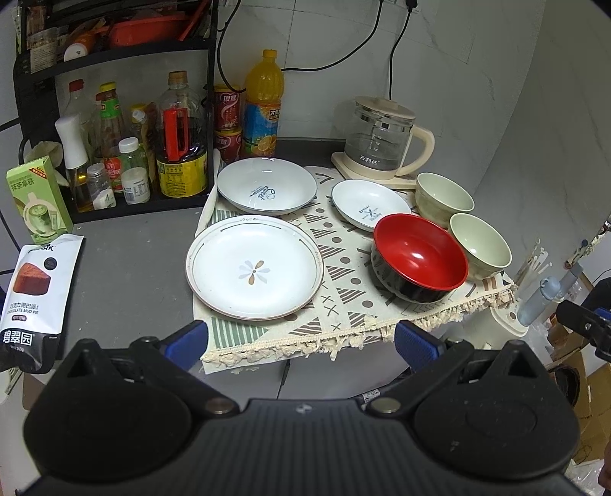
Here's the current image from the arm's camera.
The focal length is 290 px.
(1) Depth estimate for the spot at (99, 305), please. Report lengths in mm.
Solution: about 336 millimetres
(2) Depth check: which is nearer the camera, the spot at (305, 376) or the spot at (183, 302)?
Solution: the spot at (183, 302)
(3) the depth at the spot at (292, 232) in mm?
Solution: about 462 millimetres
(4) Less than 900 millimetres between the lens and the patterned mat @ (344, 305)? Reply YES or NO.
Solution: YES
(5) Looking at this photo, what's the depth of the spot at (282, 284) in mm?
Solution: about 410 millimetres
